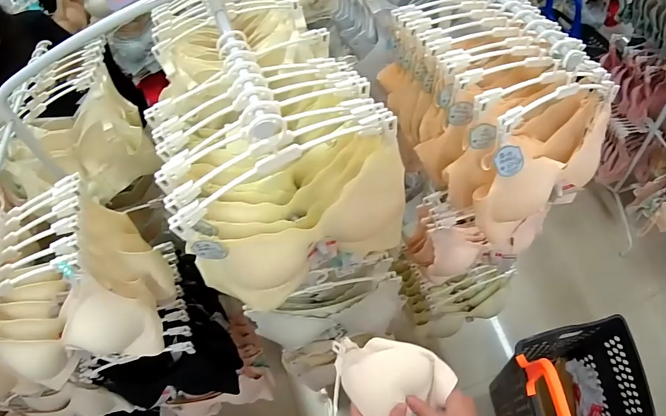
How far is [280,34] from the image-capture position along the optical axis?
73.3 cm

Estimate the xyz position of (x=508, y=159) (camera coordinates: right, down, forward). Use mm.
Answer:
(212, -67, 460)

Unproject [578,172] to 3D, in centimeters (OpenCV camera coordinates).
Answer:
(36.9, -7.1, 53.1)

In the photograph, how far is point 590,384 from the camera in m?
1.093

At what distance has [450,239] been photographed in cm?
81.8

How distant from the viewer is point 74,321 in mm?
452

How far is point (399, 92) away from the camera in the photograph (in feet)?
2.253

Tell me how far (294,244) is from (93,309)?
0.287m

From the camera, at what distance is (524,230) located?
819 millimetres

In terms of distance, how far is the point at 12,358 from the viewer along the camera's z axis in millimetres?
472

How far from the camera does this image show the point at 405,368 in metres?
0.452

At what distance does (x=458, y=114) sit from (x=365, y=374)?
372mm

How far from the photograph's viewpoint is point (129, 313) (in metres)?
0.494

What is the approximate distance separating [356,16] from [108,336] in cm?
76.9

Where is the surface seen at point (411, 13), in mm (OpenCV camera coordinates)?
(121, -316, 581)

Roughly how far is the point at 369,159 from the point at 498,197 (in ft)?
0.582
